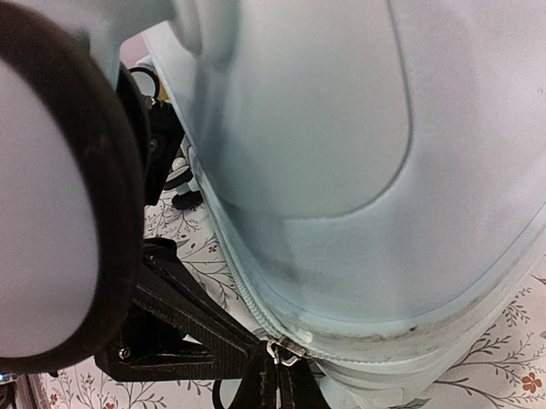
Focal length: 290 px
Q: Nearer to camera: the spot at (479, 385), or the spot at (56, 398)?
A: The spot at (479, 385).
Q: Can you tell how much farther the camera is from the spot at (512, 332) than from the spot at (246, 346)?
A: 1.3 in.
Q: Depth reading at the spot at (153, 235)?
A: 15.3 in.
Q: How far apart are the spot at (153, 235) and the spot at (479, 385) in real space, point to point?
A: 15.9 in.
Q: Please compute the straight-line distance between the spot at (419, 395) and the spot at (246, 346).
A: 4.8 in.
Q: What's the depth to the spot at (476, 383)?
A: 4.9 in.
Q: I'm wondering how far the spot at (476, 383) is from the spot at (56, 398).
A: 14.7 in.
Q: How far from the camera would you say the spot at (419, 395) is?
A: 5.3 in.
